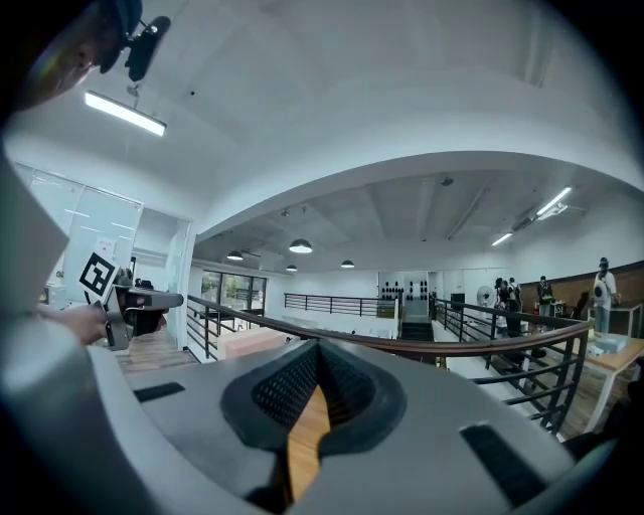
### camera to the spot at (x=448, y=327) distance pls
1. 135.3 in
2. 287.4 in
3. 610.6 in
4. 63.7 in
1.

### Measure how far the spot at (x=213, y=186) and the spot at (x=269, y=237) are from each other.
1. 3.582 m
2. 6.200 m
1.

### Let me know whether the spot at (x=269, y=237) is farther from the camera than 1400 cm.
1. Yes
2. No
2.

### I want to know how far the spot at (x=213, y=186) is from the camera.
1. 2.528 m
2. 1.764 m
1.

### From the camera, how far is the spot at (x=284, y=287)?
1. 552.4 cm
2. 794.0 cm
2.

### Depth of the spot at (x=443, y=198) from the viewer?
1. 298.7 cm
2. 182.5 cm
1.

